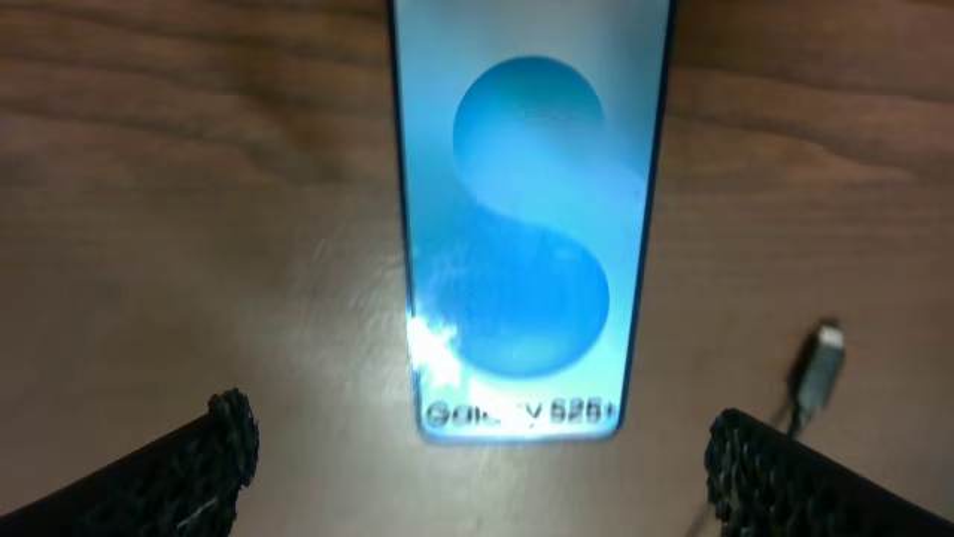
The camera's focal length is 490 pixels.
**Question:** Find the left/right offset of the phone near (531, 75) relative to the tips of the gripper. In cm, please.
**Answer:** right: 1.4cm

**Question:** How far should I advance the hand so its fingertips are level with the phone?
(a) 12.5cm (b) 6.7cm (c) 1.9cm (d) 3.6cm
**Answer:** b

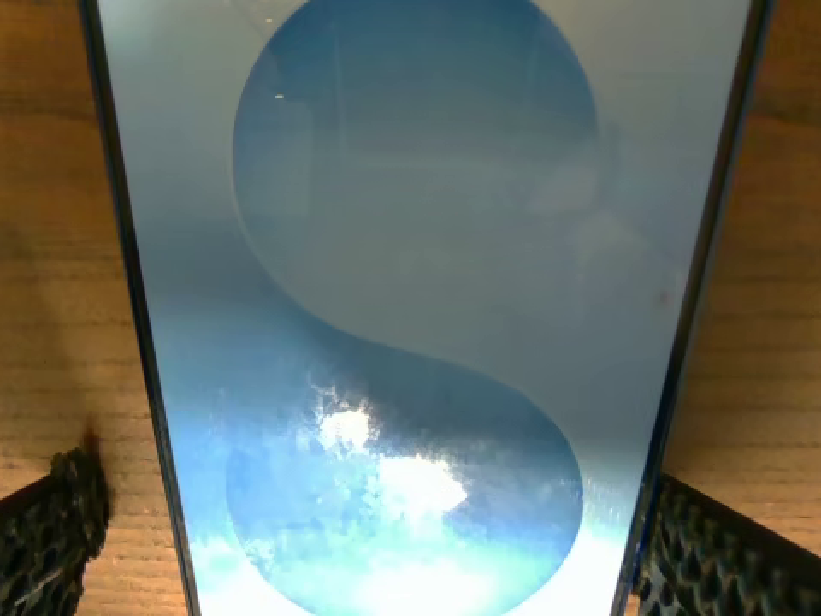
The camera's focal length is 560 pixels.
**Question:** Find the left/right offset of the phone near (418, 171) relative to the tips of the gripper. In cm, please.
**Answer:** right: 0.8cm

